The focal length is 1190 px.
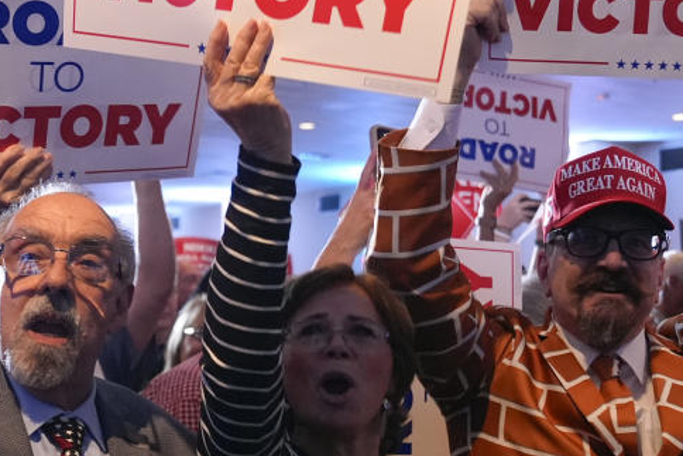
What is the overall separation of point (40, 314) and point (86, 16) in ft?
1.62

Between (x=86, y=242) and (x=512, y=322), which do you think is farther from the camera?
(x=512, y=322)

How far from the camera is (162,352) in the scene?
213 inches

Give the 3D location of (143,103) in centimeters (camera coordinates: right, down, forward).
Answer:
(-45, -28, 271)

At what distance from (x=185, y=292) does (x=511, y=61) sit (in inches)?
183

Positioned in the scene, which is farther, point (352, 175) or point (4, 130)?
point (352, 175)

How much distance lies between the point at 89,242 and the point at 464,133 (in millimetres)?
2875

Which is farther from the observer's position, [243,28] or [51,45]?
[51,45]

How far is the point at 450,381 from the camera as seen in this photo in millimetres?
2208

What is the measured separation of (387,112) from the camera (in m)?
15.5

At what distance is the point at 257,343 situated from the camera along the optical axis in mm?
1820

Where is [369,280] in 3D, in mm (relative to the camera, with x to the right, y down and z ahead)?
(50, 95, 2165)

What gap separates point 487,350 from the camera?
2.25 metres

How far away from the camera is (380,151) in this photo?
2175mm

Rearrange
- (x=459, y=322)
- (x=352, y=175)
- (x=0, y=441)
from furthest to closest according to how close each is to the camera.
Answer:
(x=352, y=175)
(x=459, y=322)
(x=0, y=441)

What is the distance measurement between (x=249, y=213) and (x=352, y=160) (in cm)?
1889

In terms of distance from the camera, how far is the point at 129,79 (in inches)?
106

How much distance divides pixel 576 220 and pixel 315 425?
650 millimetres

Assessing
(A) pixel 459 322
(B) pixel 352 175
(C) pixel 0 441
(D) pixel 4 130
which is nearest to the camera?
(C) pixel 0 441

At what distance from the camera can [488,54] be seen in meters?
2.42

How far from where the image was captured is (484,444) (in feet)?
7.10

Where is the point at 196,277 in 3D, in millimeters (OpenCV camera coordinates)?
(-836, 286, 6905)

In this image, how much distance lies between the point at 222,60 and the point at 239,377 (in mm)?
497
